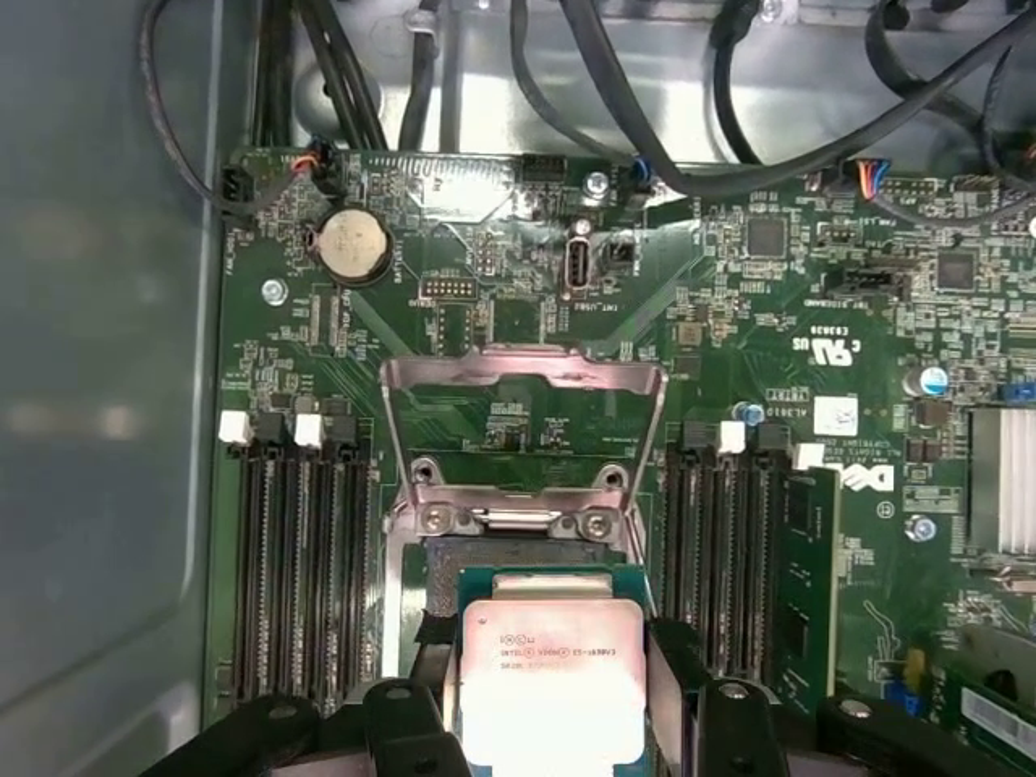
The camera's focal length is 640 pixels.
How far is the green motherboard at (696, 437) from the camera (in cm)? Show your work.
Physical size: about 20.8 cm
Opposite edges: (256, 437), (968, 437)
Size in the image = 968 - 256 = 712 px
Depth = focal length * physical size / size in the image = 640 * 20.8 / 712 = 18.7 cm
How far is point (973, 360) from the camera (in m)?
0.193
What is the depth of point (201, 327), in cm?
18.6
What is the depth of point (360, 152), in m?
0.194
